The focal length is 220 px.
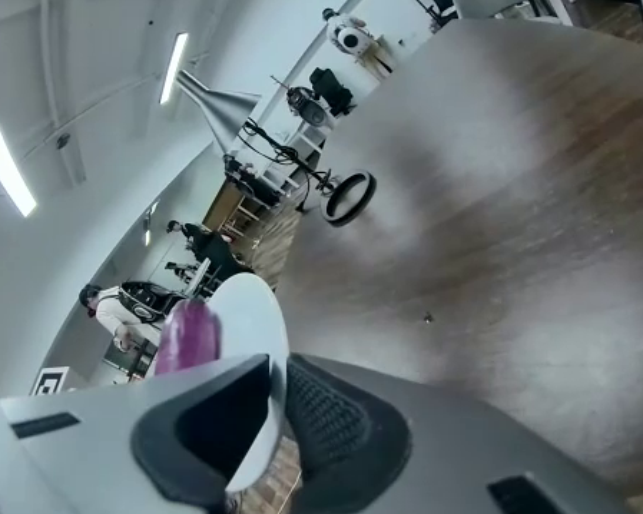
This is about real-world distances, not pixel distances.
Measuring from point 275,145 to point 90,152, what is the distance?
412.2 cm

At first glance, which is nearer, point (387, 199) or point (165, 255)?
point (387, 199)

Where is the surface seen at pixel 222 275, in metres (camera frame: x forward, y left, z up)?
(2.016, 0.982, -0.192)

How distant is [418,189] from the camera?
0.327 m

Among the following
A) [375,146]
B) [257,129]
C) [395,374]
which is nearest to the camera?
[395,374]

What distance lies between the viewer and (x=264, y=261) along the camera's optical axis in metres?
3.426

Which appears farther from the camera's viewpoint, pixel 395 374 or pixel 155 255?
pixel 155 255

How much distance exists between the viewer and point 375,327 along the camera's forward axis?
26.1cm

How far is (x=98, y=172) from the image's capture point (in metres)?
2.428

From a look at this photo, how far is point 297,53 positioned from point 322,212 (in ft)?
13.548

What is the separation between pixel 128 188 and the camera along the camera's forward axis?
2.873 m

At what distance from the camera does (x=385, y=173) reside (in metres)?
0.429

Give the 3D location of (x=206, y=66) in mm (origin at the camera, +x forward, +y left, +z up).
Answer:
(3068, 2112, 3844)

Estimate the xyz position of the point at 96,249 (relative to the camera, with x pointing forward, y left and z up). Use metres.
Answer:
(2.398, 3.618, 0.103)

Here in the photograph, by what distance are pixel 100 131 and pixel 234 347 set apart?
14.394 ft

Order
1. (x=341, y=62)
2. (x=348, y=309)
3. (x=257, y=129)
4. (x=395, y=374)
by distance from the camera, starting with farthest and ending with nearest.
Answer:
(x=341, y=62)
(x=257, y=129)
(x=348, y=309)
(x=395, y=374)

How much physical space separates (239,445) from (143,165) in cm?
487.1

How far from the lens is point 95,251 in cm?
237.6

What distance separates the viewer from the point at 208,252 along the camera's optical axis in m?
2.099

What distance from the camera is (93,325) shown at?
272.1 cm

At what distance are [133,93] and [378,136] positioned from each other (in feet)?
13.947

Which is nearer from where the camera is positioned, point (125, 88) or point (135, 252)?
point (125, 88)

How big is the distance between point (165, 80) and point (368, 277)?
157.74 inches
